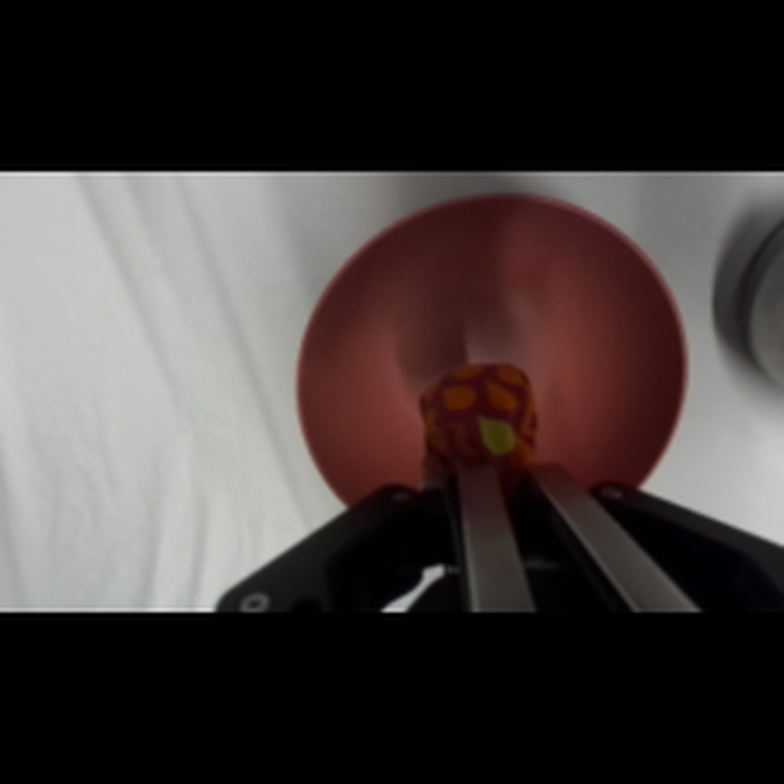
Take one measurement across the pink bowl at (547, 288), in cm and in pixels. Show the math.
True size ≈ 16.3 cm
Edge pixels: (303, 357), (680, 333)
Apparent size = sqrt((680 - 303)^2 + (357 - 333)^2) = 378 px
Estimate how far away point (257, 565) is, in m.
0.30
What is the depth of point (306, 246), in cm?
22.9
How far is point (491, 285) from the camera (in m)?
0.23
